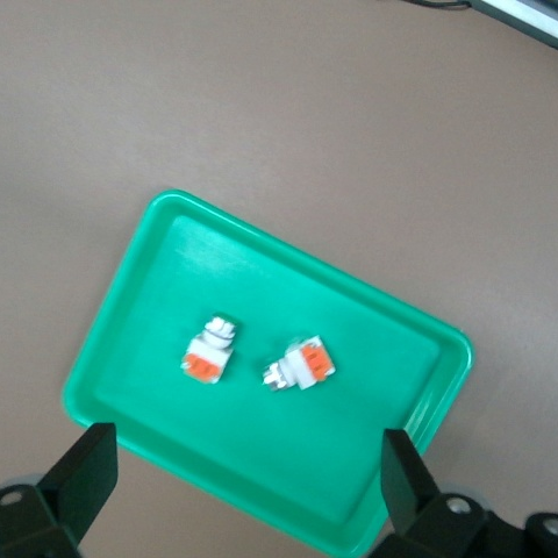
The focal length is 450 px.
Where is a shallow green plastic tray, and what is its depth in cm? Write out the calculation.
Location: (291, 456)
Endpoints: (205, 490), (321, 263)
Size in the image = sqrt((321 - 205)^2 + (490 - 263)^2) = 255 px
Actual size ≈ 24.9 cm
Depth = focal length * actual size / size in the image = 450 * 24.9 / 255 = 43.9 cm
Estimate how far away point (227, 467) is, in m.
0.462
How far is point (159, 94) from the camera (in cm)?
43.2
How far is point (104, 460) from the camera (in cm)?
14.0
